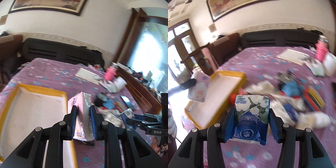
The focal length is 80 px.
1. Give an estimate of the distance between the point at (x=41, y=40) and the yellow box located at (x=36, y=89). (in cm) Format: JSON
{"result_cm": 144}
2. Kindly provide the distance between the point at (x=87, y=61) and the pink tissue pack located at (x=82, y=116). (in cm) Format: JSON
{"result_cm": 162}
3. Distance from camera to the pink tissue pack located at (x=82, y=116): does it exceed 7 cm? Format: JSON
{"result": true}
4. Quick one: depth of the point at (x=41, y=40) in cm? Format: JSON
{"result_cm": 125}
